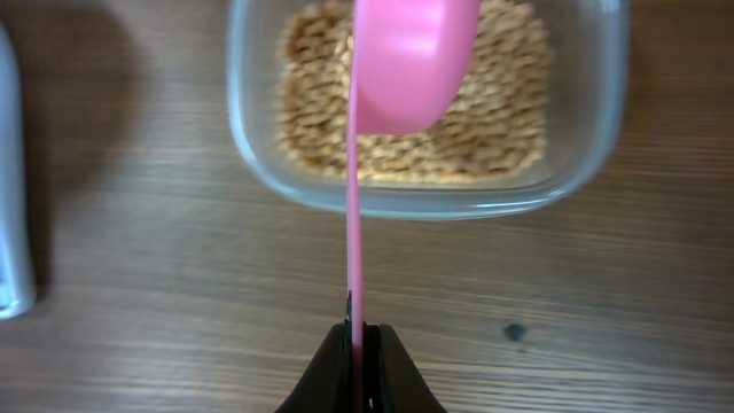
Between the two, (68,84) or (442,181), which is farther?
(68,84)

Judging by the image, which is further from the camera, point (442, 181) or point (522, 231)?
point (522, 231)

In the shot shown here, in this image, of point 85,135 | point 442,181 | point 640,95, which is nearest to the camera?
point 442,181

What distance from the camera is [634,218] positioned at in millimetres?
220

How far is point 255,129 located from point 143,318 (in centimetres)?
16.7

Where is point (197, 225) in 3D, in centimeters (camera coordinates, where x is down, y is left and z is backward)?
(1.2, 10.5, -23.6)

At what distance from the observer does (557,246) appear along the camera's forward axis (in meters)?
0.224

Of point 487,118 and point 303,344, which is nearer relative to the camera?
point 487,118

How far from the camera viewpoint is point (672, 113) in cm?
21.5

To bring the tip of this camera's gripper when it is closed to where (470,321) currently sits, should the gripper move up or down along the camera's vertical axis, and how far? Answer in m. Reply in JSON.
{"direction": "down", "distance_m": 0.037}

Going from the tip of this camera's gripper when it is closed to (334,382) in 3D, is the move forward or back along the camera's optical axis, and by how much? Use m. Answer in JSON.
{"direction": "back", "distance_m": 0.031}

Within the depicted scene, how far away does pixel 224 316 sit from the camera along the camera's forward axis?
0.239 metres

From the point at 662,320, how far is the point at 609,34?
179 millimetres

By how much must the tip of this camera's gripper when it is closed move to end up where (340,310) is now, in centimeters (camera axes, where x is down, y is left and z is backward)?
(3.1, 1.4, -13.9)

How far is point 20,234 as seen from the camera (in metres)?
0.230

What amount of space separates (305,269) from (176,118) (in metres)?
0.124

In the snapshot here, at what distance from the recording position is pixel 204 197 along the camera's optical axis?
0.234 meters

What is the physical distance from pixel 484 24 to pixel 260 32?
0.109 meters

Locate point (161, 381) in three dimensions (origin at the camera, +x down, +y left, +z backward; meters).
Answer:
(0.116, 0.134, -0.244)

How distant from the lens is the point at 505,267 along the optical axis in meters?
0.227

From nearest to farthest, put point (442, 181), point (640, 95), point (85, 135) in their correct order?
point (442, 181)
point (640, 95)
point (85, 135)

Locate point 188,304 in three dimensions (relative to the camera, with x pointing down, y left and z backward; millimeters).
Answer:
(64, 113, -240)

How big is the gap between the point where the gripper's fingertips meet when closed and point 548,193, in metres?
0.104

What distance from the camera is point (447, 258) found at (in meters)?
0.228

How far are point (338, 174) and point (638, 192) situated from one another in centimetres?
17.9

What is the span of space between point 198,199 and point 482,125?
17.5 cm

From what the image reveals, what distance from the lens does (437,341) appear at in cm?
23.2
